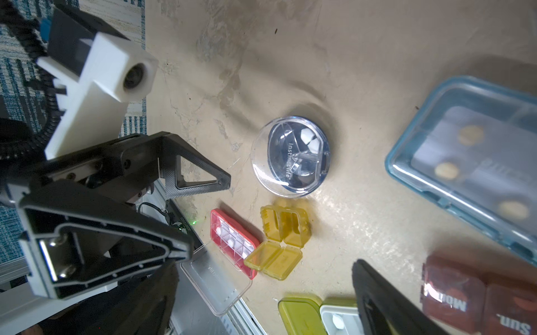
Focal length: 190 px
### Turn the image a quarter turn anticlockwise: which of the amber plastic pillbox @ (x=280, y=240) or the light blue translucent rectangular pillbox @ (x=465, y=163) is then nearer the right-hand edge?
The amber plastic pillbox.

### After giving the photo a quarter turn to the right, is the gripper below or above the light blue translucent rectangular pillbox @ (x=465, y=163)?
Above.

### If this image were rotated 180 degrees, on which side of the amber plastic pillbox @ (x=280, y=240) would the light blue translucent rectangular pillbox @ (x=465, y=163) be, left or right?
Left.

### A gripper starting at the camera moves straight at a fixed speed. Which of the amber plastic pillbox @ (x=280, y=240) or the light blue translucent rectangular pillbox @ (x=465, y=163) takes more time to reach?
The amber plastic pillbox.

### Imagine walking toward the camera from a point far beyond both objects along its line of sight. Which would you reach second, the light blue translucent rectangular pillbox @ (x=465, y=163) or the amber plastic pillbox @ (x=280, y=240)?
The light blue translucent rectangular pillbox.

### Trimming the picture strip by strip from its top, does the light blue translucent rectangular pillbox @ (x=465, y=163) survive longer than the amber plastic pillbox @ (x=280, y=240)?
No.

